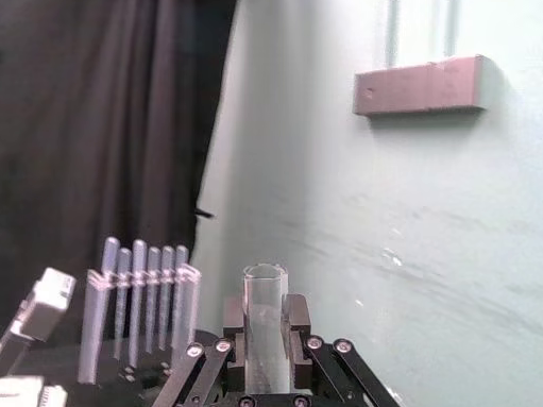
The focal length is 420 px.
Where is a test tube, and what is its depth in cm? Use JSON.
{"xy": [265, 343], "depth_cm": 15.3}
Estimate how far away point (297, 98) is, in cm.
113.9
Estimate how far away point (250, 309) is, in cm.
15.6
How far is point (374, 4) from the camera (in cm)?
92.0
